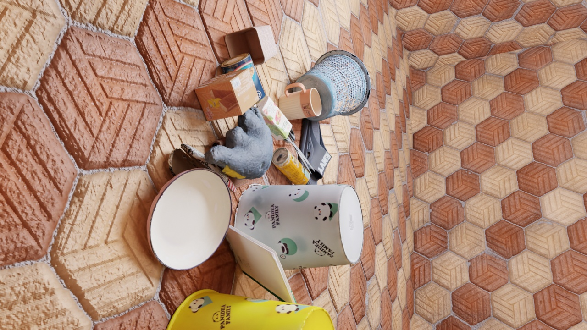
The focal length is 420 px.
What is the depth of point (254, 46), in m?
1.015
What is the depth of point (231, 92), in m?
0.887
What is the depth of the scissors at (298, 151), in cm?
123.6
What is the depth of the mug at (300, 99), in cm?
124.5
